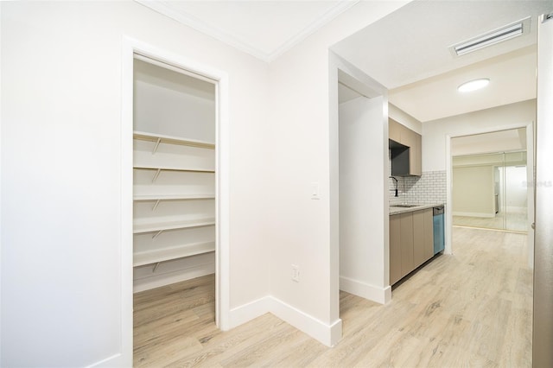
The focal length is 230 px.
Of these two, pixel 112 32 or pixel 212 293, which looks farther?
pixel 212 293

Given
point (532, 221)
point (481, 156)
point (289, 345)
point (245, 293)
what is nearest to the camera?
point (289, 345)

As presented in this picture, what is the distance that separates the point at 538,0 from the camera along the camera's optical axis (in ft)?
4.34

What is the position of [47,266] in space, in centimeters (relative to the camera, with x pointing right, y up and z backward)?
(-125, -45, -126)

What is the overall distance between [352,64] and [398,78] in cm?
58

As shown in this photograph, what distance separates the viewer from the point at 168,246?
293cm

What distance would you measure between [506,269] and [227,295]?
3.98 m

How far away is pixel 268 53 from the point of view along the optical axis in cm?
223

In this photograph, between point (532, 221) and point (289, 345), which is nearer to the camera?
point (289, 345)

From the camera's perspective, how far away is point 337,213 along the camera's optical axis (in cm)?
188

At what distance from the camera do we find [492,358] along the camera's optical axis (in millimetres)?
1605

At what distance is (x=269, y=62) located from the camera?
2.31 meters

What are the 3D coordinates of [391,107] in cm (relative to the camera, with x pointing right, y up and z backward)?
(177, 118, -356)

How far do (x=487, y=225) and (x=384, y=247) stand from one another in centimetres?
666

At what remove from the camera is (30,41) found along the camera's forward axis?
4.04ft

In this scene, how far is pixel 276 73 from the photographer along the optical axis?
2232 millimetres

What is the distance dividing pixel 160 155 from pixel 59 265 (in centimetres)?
180

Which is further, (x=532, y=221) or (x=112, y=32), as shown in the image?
(x=532, y=221)

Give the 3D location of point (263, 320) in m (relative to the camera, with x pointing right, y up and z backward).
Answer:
(-0.11, -1.23, -2.10)

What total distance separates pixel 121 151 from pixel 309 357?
189 cm

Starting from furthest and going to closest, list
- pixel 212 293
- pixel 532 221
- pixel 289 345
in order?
pixel 532 221 → pixel 212 293 → pixel 289 345

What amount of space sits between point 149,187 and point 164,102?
3.52ft

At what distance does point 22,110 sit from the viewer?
121 cm
